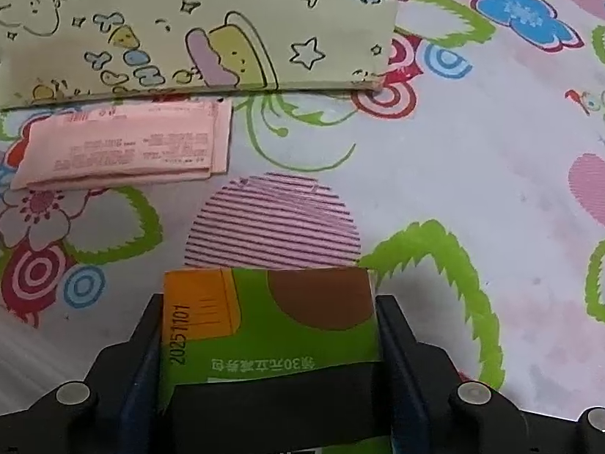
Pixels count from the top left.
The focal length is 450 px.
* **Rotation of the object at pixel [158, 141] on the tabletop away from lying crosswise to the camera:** 5 degrees
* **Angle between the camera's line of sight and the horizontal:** 56 degrees
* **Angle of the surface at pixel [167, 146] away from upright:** 84 degrees
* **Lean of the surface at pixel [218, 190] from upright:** 90 degrees
